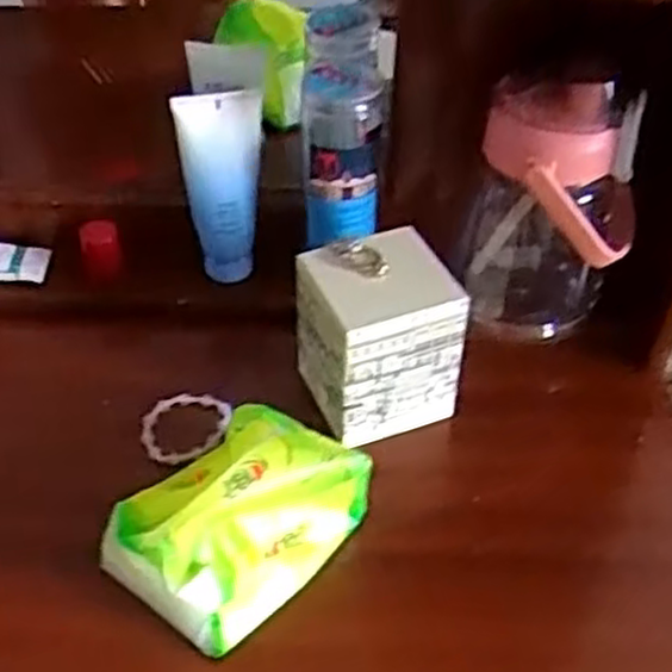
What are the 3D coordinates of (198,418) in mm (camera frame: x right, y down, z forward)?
(-94, 57, 615)

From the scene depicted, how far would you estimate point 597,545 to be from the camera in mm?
547

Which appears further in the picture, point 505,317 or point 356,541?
point 505,317

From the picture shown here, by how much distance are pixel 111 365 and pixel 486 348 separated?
272 mm

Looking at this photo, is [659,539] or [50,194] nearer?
[659,539]

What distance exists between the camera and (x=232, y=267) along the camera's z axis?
66.9 cm

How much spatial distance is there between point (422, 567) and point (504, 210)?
0.820ft

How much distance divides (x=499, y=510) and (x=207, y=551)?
19.3 centimetres

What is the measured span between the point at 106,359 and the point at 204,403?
90 millimetres

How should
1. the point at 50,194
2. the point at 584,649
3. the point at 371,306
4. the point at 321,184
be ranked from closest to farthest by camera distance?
the point at 584,649 < the point at 371,306 < the point at 321,184 < the point at 50,194

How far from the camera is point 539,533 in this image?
0.555 m

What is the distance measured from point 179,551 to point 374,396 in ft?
0.549

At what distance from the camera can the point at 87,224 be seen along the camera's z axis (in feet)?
2.192

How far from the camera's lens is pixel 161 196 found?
0.673 m

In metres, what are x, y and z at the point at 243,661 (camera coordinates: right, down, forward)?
(-0.051, 0.180, 0.493)

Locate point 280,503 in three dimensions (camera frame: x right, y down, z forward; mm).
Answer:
(-31, 93, 498)

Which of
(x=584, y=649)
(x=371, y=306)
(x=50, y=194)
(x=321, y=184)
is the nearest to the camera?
(x=584, y=649)

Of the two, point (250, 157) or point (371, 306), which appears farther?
point (250, 157)

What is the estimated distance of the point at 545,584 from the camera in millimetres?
528

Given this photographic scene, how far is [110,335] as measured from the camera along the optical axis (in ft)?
2.218

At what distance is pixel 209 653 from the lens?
480 millimetres

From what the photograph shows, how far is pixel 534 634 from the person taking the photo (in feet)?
1.648

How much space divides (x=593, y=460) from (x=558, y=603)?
11.6 centimetres
